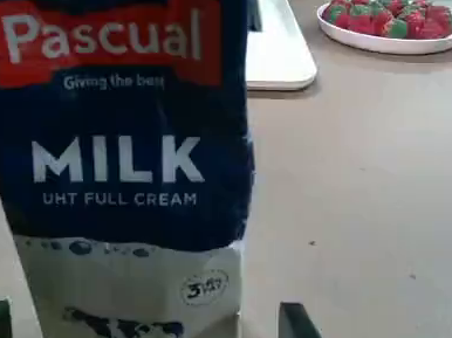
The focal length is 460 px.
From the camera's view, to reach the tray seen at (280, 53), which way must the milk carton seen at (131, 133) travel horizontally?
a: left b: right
b
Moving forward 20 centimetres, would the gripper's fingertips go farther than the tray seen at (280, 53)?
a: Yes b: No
b
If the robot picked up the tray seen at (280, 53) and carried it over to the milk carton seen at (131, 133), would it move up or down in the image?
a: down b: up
a
